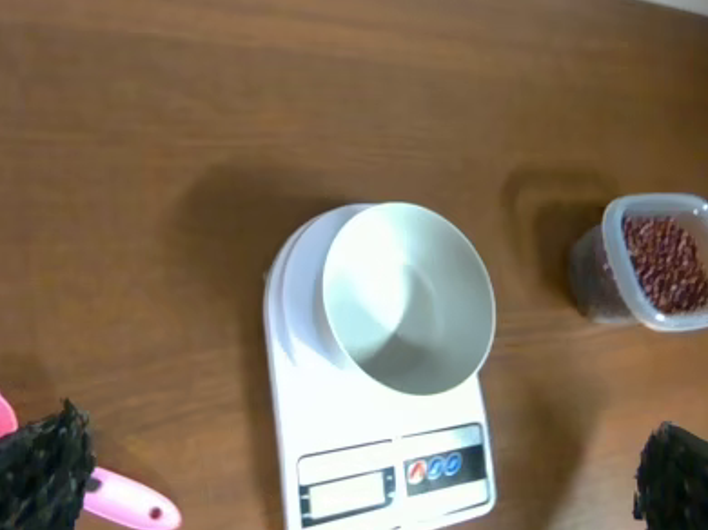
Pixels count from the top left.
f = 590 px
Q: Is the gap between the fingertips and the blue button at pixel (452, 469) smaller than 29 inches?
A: yes
